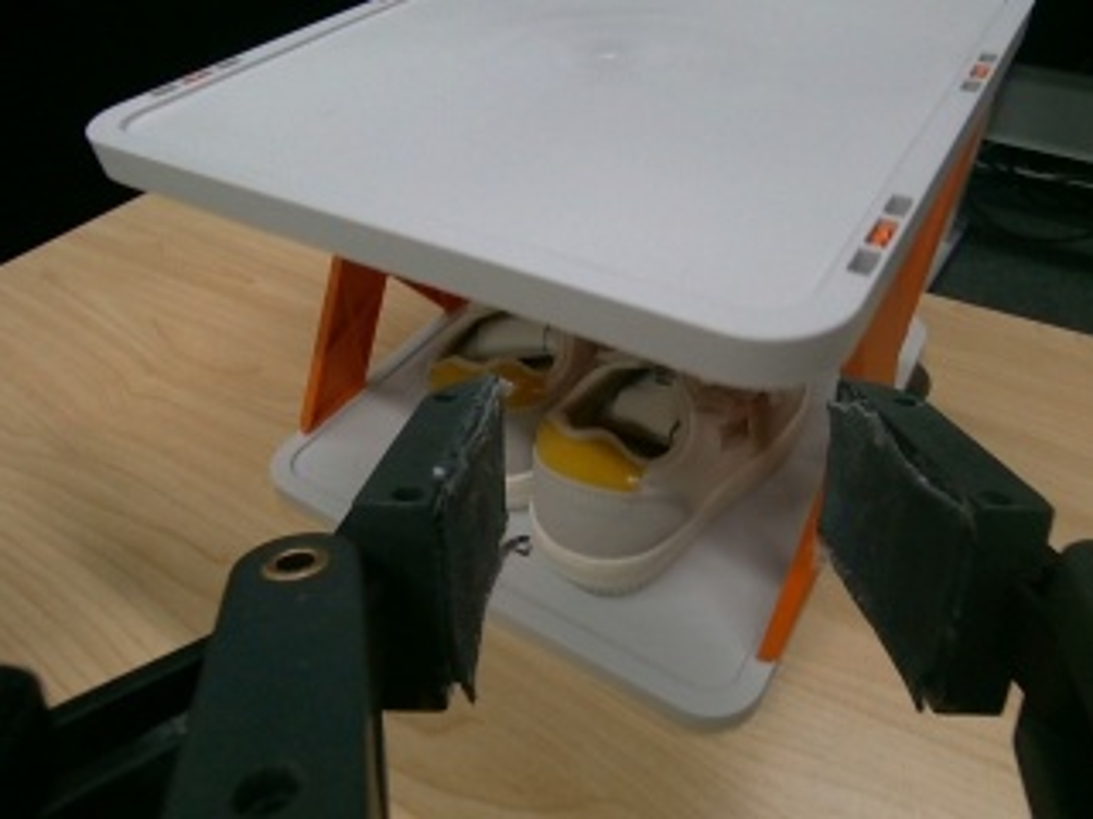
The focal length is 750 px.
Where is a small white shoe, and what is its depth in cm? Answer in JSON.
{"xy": [660, 441], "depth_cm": 27.6}
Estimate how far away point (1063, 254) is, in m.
1.56
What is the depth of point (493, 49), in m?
0.27
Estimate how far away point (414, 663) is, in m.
0.07
